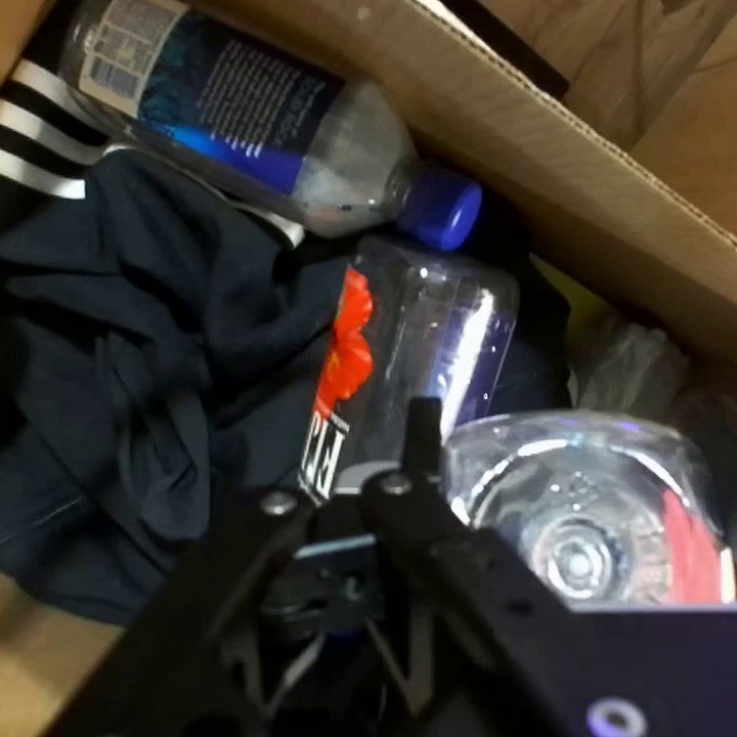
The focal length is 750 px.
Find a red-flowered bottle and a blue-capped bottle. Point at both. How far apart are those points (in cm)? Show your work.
Red-flowered bottle: at (431, 328), depth ≈ 29.5 cm
Blue-capped bottle: at (236, 123), depth ≈ 28.7 cm
Gap across the image ≈ 10.8 cm
Depth gap = 29.5 − 28.7 = 0.8 cm
Distance = √(gap across the image² + depth gap²) = √(10.8² + 0.8²) = 10.8 cm
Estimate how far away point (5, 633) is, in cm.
36.8
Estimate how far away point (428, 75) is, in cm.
24.9
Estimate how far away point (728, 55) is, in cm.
124.5
